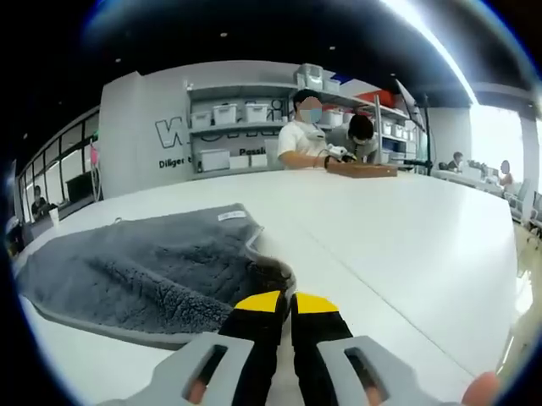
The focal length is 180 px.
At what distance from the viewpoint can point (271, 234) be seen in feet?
0.840

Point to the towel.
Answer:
[144, 271]

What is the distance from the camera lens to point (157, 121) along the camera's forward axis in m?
1.995

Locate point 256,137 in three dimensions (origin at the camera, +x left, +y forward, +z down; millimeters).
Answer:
(390, 2635, -1159)

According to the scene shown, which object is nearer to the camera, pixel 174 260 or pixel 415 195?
pixel 174 260

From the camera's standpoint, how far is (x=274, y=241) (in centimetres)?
23.6

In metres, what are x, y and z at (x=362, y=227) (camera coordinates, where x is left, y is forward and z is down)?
(-0.128, 0.263, 0.025)

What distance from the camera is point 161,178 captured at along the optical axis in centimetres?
228.2

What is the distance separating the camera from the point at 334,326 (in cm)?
7.1

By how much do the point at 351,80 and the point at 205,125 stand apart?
3205 mm

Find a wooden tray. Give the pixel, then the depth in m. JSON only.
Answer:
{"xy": [362, 169], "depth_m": 0.760}

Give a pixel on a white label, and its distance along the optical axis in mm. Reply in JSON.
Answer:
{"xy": [231, 215], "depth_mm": 319}

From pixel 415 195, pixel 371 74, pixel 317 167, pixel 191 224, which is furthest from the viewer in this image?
pixel 371 74

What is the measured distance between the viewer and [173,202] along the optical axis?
1.607 feet

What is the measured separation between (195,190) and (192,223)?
44.3cm

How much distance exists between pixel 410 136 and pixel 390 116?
0.643m

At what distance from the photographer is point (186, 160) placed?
232.2 cm

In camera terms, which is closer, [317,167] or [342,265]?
[342,265]

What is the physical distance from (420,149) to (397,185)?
5.240m

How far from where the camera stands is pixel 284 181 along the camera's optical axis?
28.69 inches
